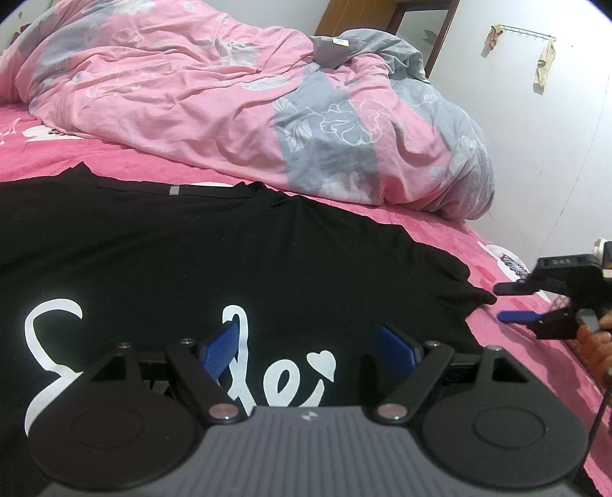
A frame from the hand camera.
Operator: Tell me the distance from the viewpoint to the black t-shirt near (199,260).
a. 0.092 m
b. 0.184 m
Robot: b.
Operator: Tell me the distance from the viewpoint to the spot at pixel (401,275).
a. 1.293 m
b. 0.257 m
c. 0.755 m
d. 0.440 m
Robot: b.
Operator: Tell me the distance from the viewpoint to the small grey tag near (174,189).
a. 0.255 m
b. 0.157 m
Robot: a.
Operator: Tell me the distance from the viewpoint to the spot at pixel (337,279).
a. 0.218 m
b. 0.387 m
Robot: a.
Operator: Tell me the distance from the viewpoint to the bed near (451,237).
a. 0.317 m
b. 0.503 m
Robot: b.
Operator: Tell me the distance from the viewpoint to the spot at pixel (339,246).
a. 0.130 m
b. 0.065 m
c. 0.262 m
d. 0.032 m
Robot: c.
